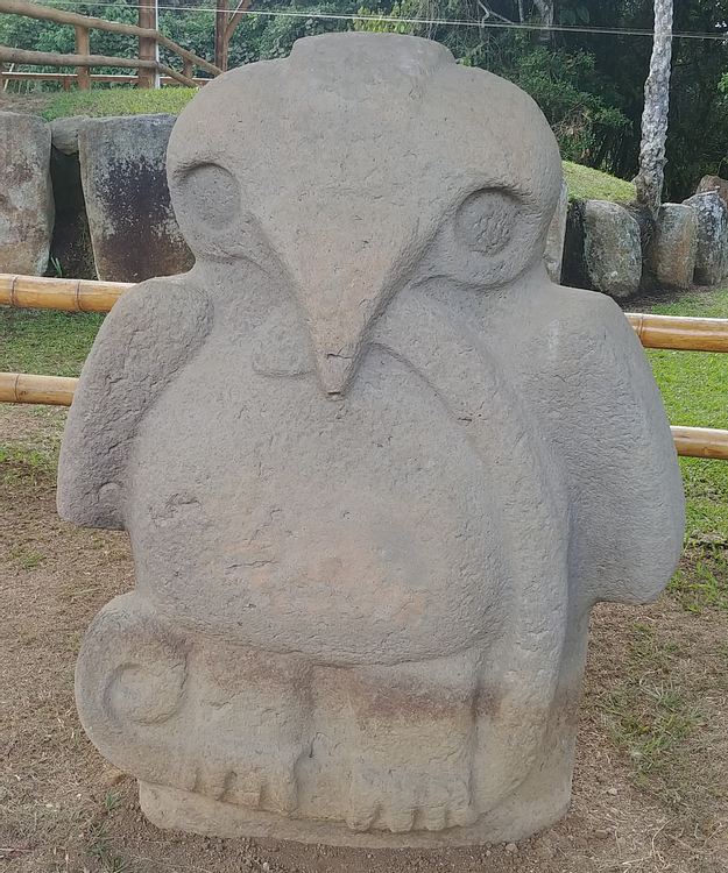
Q: The stone base — real length?
A: ~0.73 metres
Q: Judging by the image, how wide do you think the stone statue is?
A: ~0.98 metres
Q: Determine the distance from the stone statue located at (361,463) to the stone base located at (331,831).
A: ~0.70 metres
